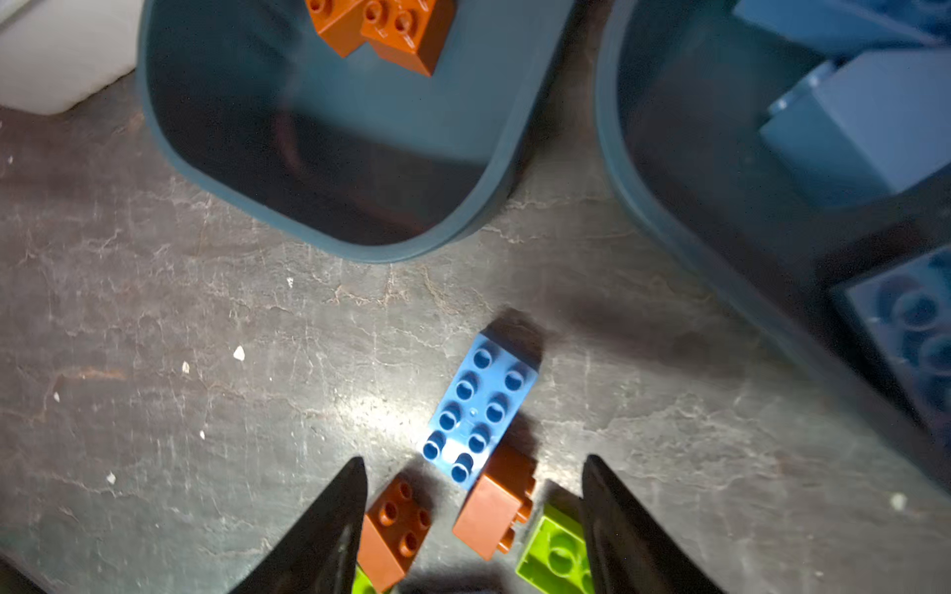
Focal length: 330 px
the blue brick at pixel column 493, row 380 grip opening: 3 cm.
the blue brick at pixel column 493, row 380 tip-to-tip length: 6 cm.
depth to the lime green brick at pixel column 553, row 566: 15 cm.
